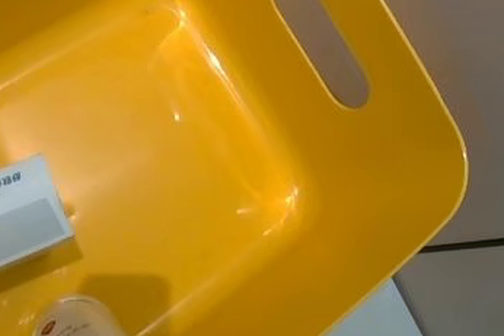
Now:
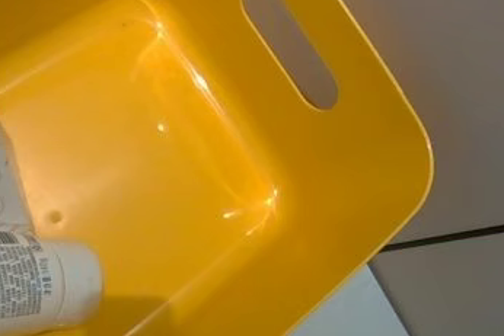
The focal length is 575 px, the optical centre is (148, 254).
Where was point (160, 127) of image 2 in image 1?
[178, 118]
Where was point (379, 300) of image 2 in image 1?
[396, 303]
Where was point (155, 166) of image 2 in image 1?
[172, 160]
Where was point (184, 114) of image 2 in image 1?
[204, 106]
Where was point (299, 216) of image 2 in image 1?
[319, 216]
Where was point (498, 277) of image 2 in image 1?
out of view
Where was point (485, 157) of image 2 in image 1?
out of view
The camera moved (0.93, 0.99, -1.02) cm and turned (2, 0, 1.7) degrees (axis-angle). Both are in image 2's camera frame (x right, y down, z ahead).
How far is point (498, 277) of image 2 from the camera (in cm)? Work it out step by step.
Match in image 1: out of view, so can't triangulate
Depth by eye ≈ 30.0 cm
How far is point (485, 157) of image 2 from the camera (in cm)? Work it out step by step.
Match in image 1: out of view, so can't triangulate
Depth by eye ≈ 26.9 cm
